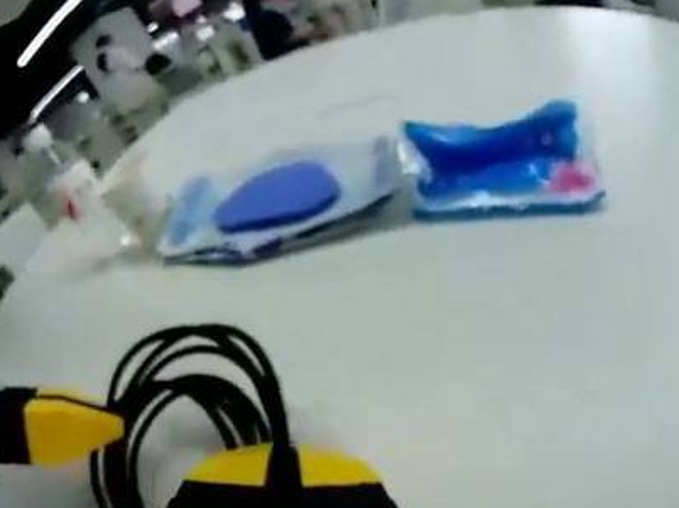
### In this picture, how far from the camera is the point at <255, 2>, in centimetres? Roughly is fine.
209

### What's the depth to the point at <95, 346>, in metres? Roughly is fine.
0.24

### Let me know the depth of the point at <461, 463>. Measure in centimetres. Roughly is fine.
12

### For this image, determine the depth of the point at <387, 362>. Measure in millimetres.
161

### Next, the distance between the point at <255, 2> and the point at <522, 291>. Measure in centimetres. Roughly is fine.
274

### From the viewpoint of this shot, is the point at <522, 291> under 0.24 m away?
yes

